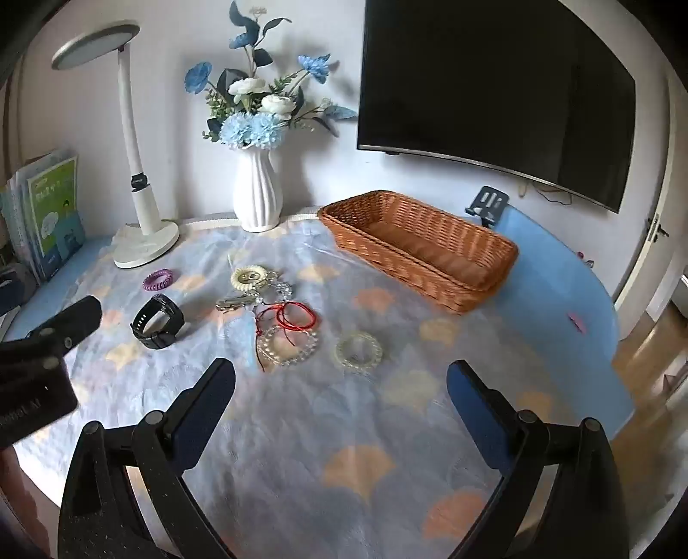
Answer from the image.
point 431,367 z-depth:
258 millimeters
point 332,142 depth:
482 millimeters
distance from camera to point 279,192:
458 millimeters
point 362,227 depth value:
473 millimeters
est. distance point 431,367 to point 279,192:
388 millimeters
point 169,295 to point 332,142 straight line:
413 millimeters
camera range to point 169,295:
326 millimeters
